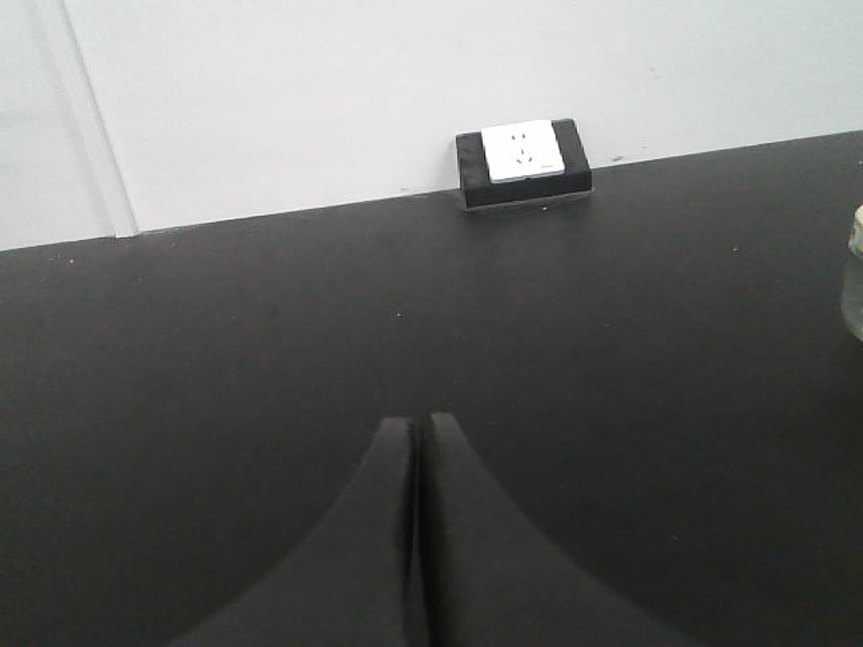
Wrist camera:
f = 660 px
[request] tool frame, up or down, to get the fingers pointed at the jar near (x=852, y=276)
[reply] down
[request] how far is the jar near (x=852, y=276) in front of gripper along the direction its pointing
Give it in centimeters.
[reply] 27.9 cm
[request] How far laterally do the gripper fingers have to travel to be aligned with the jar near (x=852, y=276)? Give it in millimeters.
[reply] 272 mm to the right
